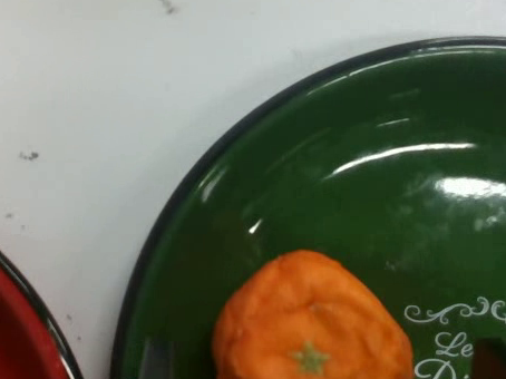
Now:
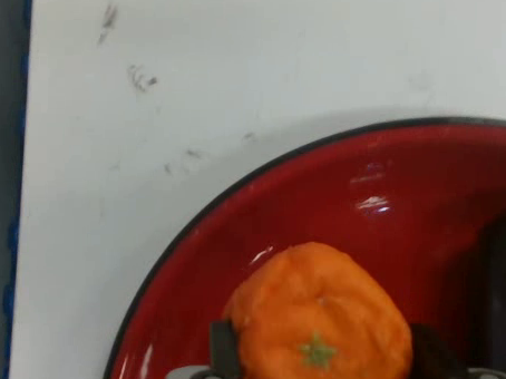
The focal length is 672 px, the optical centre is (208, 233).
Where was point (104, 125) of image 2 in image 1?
out of view
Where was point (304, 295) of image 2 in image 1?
moved
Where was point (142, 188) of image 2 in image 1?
out of view
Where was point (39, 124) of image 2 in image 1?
out of view
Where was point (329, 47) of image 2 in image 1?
out of view
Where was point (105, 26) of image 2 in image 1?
out of view
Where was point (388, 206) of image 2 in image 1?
out of view
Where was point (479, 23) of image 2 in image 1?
out of view
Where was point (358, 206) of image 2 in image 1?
out of view
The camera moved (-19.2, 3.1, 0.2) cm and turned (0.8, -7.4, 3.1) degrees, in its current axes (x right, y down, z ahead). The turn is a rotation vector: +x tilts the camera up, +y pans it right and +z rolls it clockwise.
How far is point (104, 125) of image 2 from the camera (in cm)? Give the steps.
Same point in image 1: out of view, so can't triangulate
Depth ~ 31.4 cm
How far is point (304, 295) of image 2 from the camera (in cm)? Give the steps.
Same point in image 1: it moved, so can't triangulate
Depth ~ 17.2 cm
